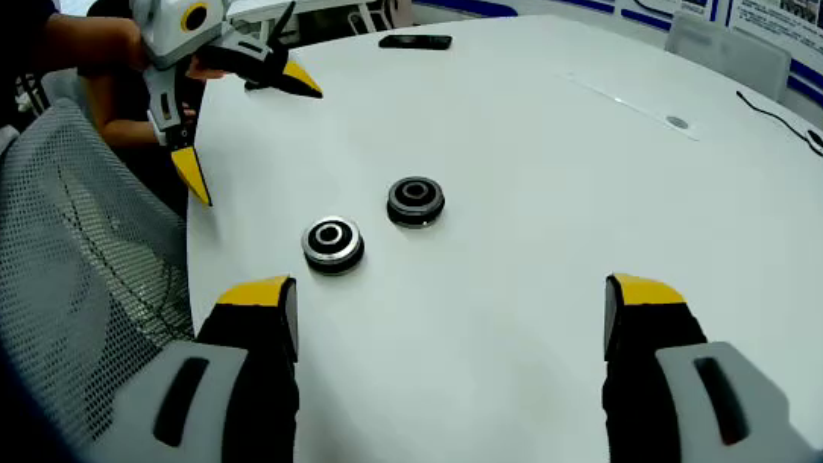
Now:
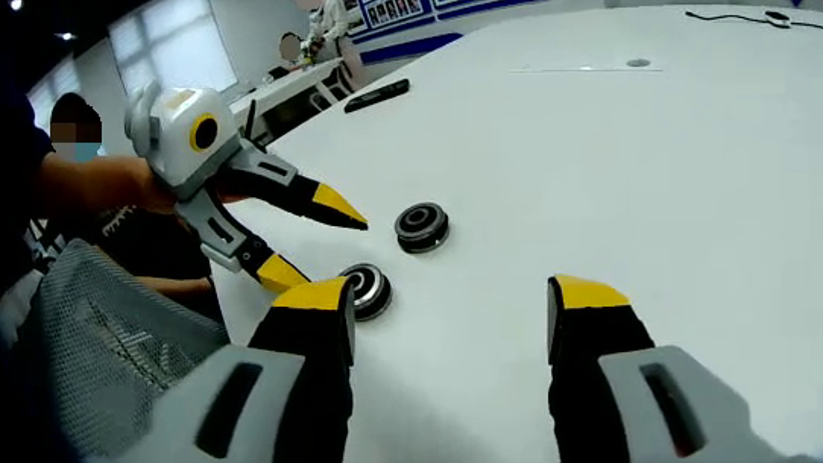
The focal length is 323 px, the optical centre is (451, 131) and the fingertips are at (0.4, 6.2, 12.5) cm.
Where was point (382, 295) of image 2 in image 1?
[355, 256]
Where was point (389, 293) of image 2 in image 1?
[362, 256]
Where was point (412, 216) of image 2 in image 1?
[410, 188]
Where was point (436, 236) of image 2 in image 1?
[427, 217]
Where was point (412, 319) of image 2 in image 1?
[380, 288]
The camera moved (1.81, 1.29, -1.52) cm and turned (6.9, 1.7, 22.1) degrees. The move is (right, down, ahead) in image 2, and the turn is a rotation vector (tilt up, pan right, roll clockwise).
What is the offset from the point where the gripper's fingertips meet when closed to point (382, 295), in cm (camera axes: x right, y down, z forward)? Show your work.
Same point in image 1: (355, 256)
Lens distortion: too large to triangulate
Depth by eye ≈ 19.2 cm
Right of the camera ≈ -4.6 cm
Down from the camera ≈ 11.0 cm
From the fingertips = (right, down, depth) - fingertips = (-4.6, 11.0, 19.2) - (0.4, 6.2, 12.5) = (-5.0, 4.8, 6.7) cm
Is that point where the fingertips would close? no
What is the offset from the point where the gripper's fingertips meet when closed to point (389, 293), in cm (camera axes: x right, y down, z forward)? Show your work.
Same point in image 1: (362, 256)
Lens distortion: too large to triangulate
Depth by eye ≈ 20.0 cm
Right of the camera ≈ -4.3 cm
Down from the camera ≈ 11.3 cm
From the fingertips = (right, down, depth) - fingertips = (-4.3, 11.3, 20.0) - (0.4, 6.2, 12.5) = (-4.7, 5.1, 7.5) cm
Is that point where the fingertips would close? no
